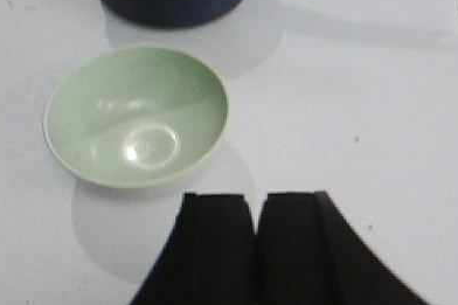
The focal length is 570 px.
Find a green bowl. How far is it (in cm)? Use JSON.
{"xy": [138, 115], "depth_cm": 50.1}
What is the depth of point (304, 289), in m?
0.088
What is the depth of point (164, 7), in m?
0.542
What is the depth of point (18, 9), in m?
0.580
